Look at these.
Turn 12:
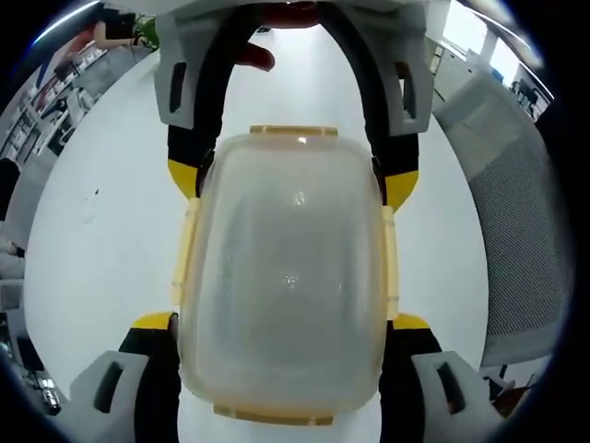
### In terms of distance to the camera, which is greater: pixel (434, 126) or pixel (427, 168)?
pixel (434, 126)

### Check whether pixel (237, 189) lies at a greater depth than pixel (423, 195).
No.

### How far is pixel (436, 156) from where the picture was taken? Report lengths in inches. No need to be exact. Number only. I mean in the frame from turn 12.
8

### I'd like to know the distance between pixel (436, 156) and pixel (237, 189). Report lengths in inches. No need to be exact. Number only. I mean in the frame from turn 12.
11

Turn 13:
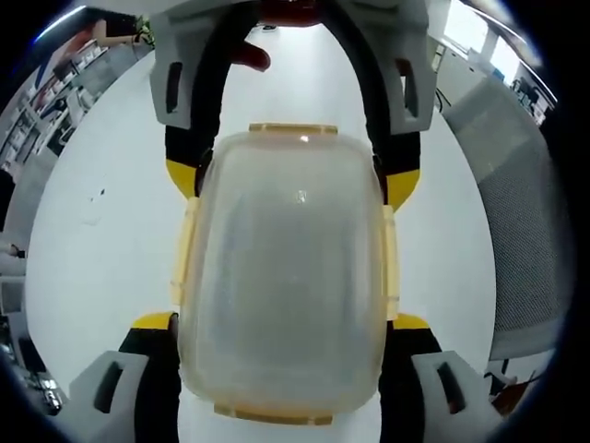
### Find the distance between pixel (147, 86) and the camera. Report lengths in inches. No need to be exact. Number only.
13

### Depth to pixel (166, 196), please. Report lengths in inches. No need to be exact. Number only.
7

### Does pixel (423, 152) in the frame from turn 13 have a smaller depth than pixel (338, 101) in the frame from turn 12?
Yes.

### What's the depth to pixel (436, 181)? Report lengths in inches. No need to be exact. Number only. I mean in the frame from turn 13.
7

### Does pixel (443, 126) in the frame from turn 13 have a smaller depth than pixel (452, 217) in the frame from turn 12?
No.

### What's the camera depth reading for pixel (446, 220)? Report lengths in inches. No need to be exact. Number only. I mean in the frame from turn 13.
7

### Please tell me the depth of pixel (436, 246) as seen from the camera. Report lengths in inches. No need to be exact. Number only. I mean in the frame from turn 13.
6

